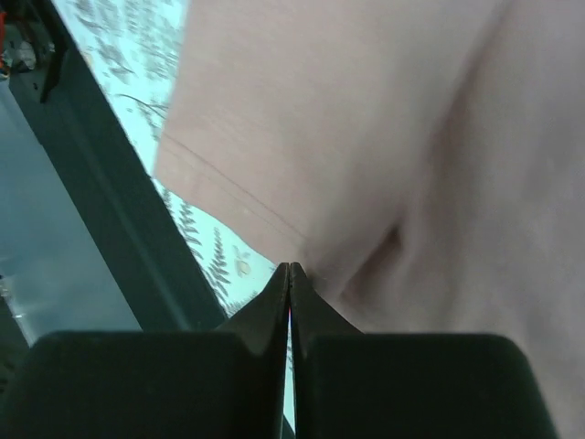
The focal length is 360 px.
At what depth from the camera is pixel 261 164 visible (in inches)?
6.82

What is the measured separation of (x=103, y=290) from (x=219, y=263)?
0.183 metres

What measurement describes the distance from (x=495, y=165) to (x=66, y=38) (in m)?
0.280

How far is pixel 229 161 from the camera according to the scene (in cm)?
18.3

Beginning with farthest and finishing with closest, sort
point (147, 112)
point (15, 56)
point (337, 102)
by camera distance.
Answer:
1. point (15, 56)
2. point (147, 112)
3. point (337, 102)

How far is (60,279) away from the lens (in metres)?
0.401

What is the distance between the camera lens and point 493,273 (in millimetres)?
127

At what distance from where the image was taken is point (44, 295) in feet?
1.502

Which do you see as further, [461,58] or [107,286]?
[107,286]

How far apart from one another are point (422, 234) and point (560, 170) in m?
0.048

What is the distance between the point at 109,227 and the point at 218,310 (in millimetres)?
128

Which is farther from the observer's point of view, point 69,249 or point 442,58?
point 69,249

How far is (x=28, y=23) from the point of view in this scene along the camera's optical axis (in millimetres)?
257

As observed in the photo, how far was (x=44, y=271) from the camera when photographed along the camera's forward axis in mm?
427

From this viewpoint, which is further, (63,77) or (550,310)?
(63,77)

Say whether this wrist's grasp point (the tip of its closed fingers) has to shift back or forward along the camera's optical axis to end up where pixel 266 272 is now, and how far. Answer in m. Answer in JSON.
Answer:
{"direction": "forward", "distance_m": 0.048}

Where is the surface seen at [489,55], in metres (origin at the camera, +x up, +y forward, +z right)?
(0.051, 0.108, 0.060)

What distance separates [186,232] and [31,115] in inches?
8.38

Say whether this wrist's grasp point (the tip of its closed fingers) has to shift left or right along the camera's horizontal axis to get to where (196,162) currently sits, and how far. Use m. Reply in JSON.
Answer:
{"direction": "left", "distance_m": 0.050}

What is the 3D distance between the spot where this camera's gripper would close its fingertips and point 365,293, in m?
0.038

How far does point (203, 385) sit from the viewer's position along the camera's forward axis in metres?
0.031

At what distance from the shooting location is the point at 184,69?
18.6 centimetres

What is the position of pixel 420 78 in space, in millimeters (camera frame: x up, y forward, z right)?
(50, 122, 43)

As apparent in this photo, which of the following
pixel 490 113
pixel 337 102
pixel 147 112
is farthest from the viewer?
pixel 147 112

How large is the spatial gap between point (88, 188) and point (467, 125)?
0.941 feet

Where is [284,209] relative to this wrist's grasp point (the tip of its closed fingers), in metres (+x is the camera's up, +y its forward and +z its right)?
(0.026, 0.020, -0.002)

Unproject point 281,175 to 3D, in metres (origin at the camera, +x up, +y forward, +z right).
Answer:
(0.023, 0.168, -0.005)
